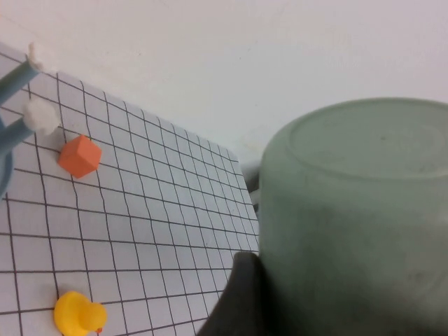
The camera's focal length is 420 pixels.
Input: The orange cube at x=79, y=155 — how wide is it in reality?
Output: I'd say 0.039 meters.
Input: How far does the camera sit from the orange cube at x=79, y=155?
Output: The orange cube at x=79, y=155 sits about 0.429 meters away.
